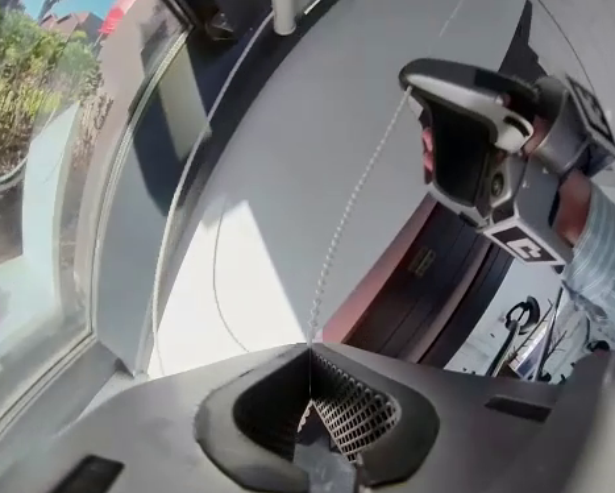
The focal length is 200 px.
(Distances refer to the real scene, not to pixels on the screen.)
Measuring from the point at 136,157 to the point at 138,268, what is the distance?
0.16 m

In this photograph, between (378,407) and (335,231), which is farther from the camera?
(335,231)

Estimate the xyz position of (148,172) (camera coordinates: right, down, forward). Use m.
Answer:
(-0.196, -0.093, 0.198)

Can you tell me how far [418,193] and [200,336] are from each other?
413 mm

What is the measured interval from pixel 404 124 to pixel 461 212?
0.14 metres

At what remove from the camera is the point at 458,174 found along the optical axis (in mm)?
137

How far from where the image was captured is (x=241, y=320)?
29.4 cm

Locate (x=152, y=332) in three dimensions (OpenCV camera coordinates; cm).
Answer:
(-29.8, 16.6, 30.6)

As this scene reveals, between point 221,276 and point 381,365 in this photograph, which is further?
point 221,276

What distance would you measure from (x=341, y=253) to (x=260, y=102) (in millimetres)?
218

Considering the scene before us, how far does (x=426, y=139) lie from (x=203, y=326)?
394 millimetres

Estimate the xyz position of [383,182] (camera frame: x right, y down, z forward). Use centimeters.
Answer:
(9.6, -8.1, 23.6)

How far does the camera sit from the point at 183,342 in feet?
1.03

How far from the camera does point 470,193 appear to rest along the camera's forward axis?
0.13 meters

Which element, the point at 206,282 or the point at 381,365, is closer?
the point at 381,365

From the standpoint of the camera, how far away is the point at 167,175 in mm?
201

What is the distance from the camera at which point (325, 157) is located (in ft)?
0.74

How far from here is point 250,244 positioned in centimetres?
25.7

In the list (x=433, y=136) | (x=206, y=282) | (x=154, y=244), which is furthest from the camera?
(x=206, y=282)

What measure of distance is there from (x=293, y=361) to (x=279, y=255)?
0.597 ft

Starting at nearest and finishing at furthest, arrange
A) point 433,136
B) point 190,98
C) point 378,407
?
point 378,407
point 433,136
point 190,98

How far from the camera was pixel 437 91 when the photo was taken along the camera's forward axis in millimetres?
111

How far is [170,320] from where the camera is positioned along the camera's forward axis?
29.9 centimetres
